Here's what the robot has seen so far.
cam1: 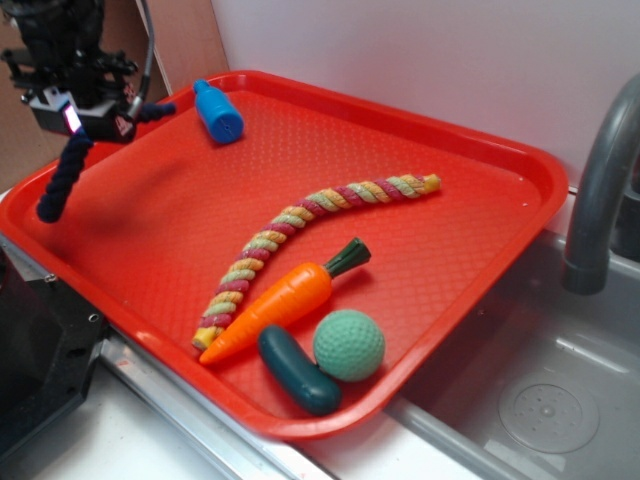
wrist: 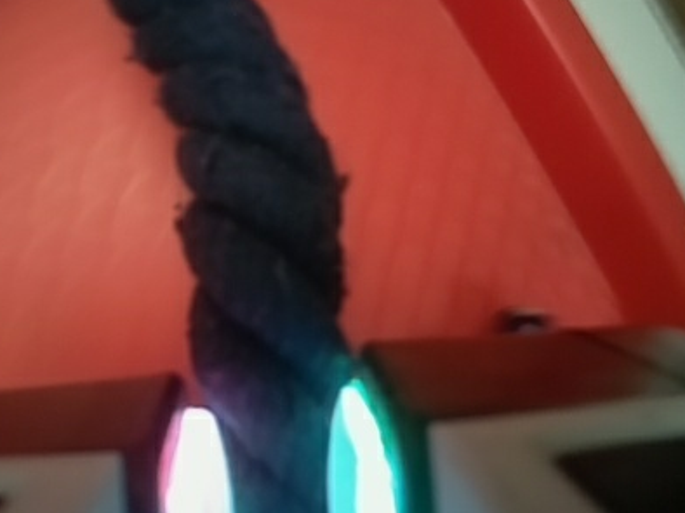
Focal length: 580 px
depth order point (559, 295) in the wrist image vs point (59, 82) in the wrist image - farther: point (559, 295) in the wrist image
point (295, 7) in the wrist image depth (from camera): 13.1 cm
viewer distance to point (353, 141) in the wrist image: 13.5 cm
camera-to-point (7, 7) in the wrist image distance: 11.5 cm
